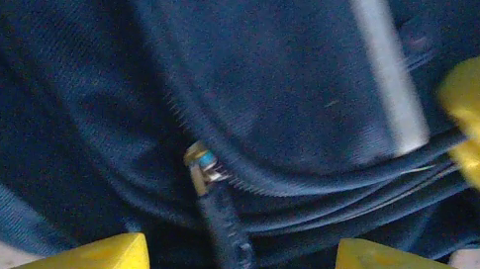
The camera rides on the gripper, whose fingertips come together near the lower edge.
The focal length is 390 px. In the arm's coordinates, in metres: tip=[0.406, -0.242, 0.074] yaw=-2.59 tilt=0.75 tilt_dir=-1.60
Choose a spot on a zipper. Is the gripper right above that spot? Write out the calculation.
Zipper: at (233, 249)
Spot straight below the gripper: (222, 248)
Error right in the picture ≈ 0.003 m
Error up in the picture ≈ -0.001 m
Picture right, in the arm's axes = (cos(yaw), sin(yaw)) = (cos(-2.59), sin(-2.59)) = (-0.852, -0.524)
Picture up, in the arm's axes = (-sin(yaw), cos(yaw)) = (0.524, -0.852)
Move = error right * picture right + error up * picture up = 0.003 * (-0.852, -0.524) + (-0.001) * (0.524, -0.852) = (-0.003, -0.001) m
New position = tip + move = (0.406, -0.242) + (-0.003, -0.001) = (0.403, -0.243) m
Length of the move = sqrt((-0.003)^2 + (-0.001)^2) = 0.003 m
Lined up (within 0.02 m)? 0.003 < 0.02, so yes
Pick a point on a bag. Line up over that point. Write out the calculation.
Bag: at (114, 23)
Spot straight below the gripper: (222, 248)
Error right in the picture ≈ -0.032 m
Error up in the picture ≈ 0.055 m
Picture right, in the arm's axes = (cos(yaw), sin(yaw)) = (cos(-2.59), sin(-2.59)) = (-0.852, -0.524)
Picture up, in the arm's axes = (-sin(yaw), cos(yaw)) = (0.524, -0.852)
Move = error right * picture right + error up * picture up = -0.032 * (-0.852, -0.524) + 0.055 * (0.524, -0.852) = (0.056, -0.030) m
New position = tip + move = (0.406, -0.242) + (0.056, -0.030) = (0.462, -0.272) m
Length of the move = sqrt(0.056^2 + (-0.030)^2) = 0.064 m
Lined up to begin with (within 0.02 m)? 0.064 >= 0.02, so no
